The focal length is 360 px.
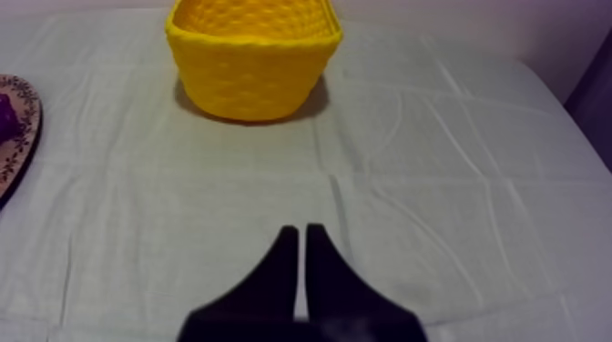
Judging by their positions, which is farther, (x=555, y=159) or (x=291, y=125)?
(x=555, y=159)

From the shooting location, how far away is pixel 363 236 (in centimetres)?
30.7

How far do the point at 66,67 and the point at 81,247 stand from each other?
29.9 centimetres

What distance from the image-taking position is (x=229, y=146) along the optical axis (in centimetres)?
34.8

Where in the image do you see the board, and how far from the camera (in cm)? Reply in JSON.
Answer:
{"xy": [16, 151], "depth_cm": 27.7}

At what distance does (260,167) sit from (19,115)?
308mm

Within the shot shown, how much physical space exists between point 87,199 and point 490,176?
438 millimetres

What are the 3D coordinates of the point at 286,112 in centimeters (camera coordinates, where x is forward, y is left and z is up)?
(37.9, 3.2, 6.5)

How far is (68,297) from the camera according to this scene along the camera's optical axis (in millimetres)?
212

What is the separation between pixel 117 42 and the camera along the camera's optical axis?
44.5 centimetres

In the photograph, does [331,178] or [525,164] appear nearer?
[331,178]

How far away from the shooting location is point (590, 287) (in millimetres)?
310

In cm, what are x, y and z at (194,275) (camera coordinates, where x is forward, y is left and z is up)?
(25.2, 9.3, -7.9)

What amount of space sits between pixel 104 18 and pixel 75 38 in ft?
0.242

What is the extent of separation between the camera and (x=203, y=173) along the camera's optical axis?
320 millimetres

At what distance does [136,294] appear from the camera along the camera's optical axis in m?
0.230

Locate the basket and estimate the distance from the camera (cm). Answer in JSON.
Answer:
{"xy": [253, 56], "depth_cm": 30.1}

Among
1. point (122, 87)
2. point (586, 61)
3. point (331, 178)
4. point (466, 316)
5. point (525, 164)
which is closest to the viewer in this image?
point (466, 316)

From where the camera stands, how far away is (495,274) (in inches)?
11.90
